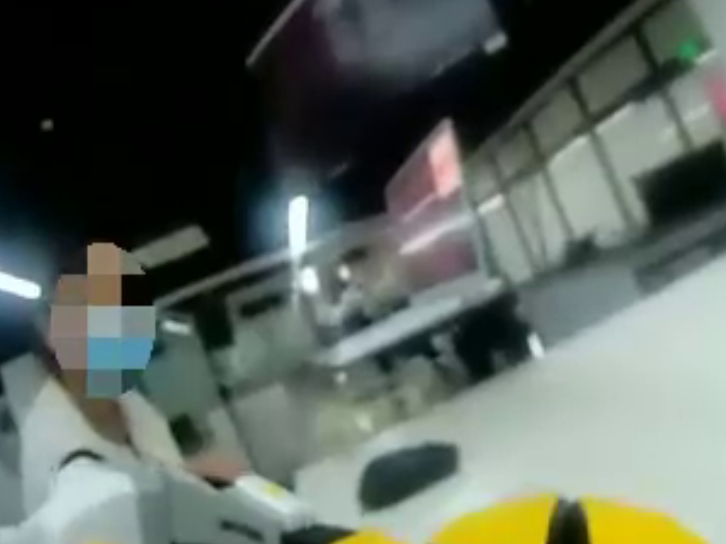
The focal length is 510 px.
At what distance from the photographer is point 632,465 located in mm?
287

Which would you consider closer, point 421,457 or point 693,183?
point 421,457

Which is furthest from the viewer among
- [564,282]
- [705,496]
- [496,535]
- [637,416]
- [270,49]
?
[564,282]

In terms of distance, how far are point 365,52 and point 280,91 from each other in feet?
0.86

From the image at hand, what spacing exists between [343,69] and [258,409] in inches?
140.40

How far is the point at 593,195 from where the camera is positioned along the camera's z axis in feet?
15.21

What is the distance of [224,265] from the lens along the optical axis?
4611 millimetres

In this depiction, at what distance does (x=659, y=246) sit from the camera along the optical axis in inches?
88.80

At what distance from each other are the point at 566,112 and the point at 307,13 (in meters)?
4.42

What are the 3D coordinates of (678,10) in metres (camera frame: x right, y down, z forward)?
(2.331, -2.142, 3.105)

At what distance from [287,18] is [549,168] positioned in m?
4.68

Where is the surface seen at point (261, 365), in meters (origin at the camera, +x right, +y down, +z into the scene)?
(-0.910, 0.777, 4.317)

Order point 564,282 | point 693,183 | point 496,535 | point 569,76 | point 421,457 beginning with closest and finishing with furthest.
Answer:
1. point 496,535
2. point 421,457
3. point 564,282
4. point 693,183
5. point 569,76

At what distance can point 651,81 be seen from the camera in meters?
3.66

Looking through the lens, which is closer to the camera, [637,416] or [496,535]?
[496,535]

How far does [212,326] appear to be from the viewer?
4367 mm

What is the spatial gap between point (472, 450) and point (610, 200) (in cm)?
466.3

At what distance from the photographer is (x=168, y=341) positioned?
14.115 feet

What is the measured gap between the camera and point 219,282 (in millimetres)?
4567

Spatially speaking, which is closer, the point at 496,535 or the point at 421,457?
the point at 496,535

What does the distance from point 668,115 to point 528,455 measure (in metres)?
4.22

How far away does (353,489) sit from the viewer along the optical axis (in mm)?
514

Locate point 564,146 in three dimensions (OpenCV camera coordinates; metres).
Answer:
(1.998, -1.289, 4.786)
